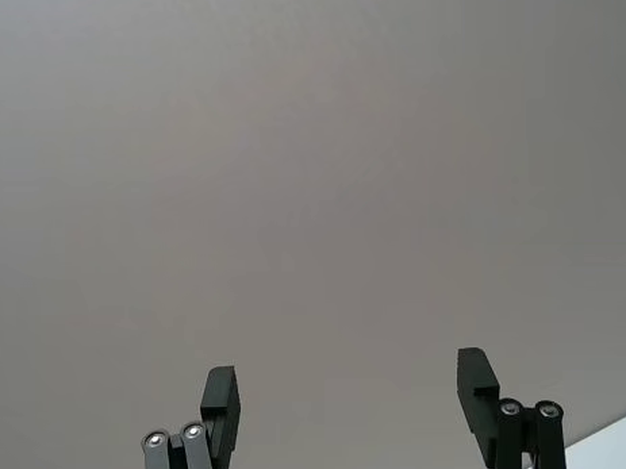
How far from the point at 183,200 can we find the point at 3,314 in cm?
15.4

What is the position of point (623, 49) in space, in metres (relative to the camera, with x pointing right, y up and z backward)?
(0.224, 0.133, -0.367)

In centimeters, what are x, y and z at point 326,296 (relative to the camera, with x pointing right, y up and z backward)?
(1.0, -4.5, -39.6)

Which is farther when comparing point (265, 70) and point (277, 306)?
point (277, 306)

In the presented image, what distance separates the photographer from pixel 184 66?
0.360 metres

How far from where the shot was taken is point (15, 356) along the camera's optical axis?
39.6 cm

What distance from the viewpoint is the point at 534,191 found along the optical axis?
1.266ft

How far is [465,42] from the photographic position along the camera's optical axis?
1.193 ft

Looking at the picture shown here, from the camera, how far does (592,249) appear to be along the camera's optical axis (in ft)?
1.298

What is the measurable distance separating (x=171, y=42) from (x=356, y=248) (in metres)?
0.193

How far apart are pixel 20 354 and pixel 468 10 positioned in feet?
1.328

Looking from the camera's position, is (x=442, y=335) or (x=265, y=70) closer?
(x=265, y=70)

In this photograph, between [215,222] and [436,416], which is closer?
[215,222]

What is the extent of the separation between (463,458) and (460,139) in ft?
0.814

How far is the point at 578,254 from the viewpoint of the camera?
0.396 m

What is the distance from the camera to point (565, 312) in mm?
404

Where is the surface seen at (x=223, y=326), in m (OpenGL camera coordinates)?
(-0.065, -0.067, -0.398)

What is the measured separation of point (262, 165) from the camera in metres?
0.375

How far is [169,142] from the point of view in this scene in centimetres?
36.9

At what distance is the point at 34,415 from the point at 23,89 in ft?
0.777

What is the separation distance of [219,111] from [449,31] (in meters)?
0.170
